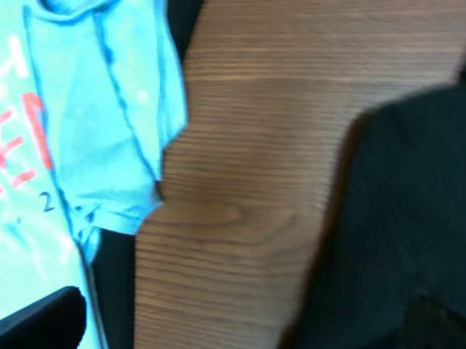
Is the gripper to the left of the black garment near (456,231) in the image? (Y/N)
Y
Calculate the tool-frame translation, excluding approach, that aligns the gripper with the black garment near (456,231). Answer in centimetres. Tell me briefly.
Move 13.1 cm to the right and 4.4 cm down.
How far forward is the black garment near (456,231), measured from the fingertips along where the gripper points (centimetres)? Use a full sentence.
Along where the gripper points, the separation between its tips and the black garment near (456,231) is 10.5 cm.
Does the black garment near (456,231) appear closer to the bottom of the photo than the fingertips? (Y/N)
N.
